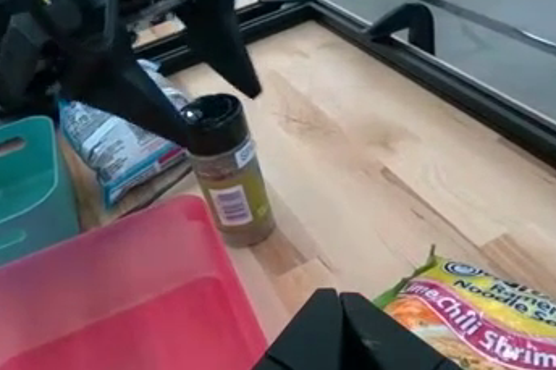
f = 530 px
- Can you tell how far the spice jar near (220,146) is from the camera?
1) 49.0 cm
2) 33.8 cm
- 2)
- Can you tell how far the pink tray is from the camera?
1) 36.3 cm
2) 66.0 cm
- 1)
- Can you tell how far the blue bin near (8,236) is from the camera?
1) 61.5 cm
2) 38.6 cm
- 2)
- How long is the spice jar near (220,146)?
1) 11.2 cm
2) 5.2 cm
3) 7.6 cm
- 1)
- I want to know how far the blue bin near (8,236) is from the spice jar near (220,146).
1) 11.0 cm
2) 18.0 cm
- 2)
